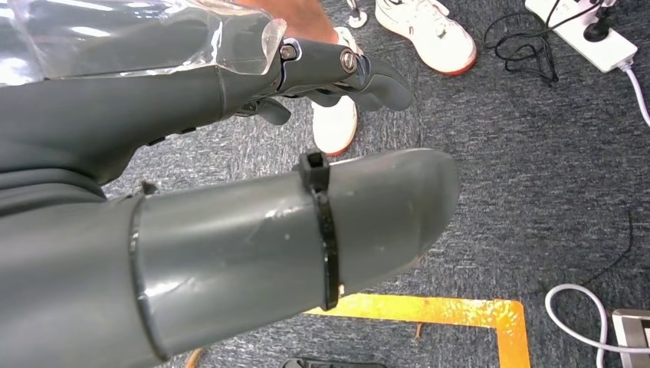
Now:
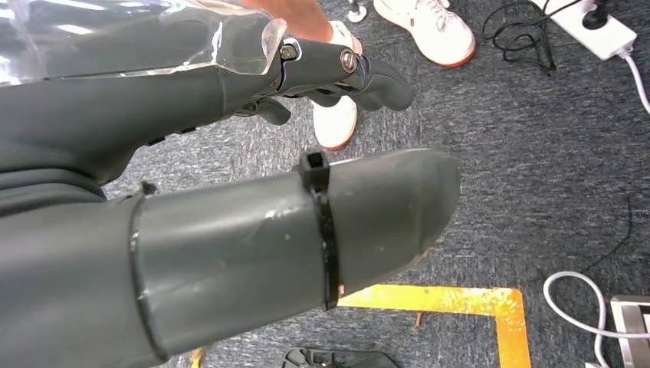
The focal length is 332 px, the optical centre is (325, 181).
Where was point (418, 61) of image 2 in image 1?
[418, 69]
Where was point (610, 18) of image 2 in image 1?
[611, 31]
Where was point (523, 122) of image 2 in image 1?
[524, 132]
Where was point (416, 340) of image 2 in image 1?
[416, 351]
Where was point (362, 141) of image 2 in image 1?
[362, 148]
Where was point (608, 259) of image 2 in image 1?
[610, 272]
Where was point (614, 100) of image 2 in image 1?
[614, 112]
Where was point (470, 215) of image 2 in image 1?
[471, 225]
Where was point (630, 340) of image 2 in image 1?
[632, 354]
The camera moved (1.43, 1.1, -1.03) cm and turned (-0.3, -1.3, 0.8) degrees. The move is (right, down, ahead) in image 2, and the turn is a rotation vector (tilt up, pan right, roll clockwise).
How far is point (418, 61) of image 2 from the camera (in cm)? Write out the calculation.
Match in image 1: (418, 69)
Lens distortion: small
Corrected for the turn = (418, 69) rotated by (0.3, 1.3, -0.8) degrees = (425, 65)
Disparity in x = 425 - 418 = 7 px, too small to triangulate
Depth ≈ 71.6 cm
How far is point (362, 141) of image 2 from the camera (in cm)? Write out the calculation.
Match in image 1: (362, 148)
Lens distortion: small
Corrected for the turn = (362, 148) rotated by (0.3, 1.3, -0.8) degrees = (369, 146)
Disparity in x = 369 - 362 = 7 px, too small to triangulate
Depth ≈ 71.2 cm
